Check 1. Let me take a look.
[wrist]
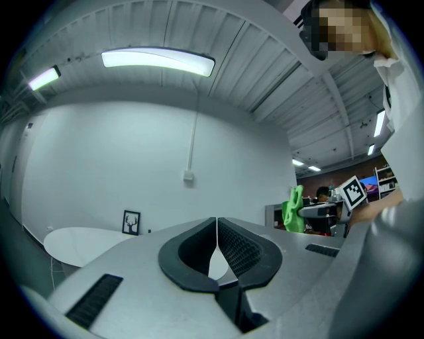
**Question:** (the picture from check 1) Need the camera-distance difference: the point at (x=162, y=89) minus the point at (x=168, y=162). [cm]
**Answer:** about 17.9 centimeters

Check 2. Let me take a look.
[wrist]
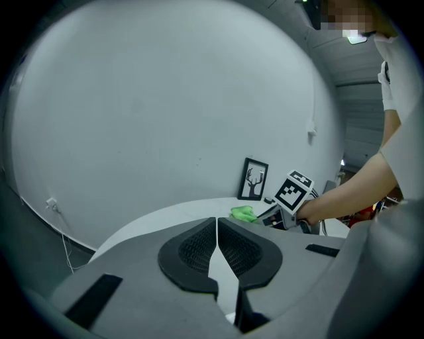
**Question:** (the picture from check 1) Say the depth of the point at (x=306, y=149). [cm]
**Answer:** about 252.7 centimeters

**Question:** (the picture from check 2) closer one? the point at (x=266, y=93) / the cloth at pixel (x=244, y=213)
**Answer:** the cloth at pixel (x=244, y=213)

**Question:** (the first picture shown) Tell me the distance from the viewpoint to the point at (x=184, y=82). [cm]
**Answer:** about 113.7 centimeters

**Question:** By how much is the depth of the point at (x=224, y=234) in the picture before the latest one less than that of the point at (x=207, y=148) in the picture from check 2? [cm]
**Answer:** 31.7 centimeters

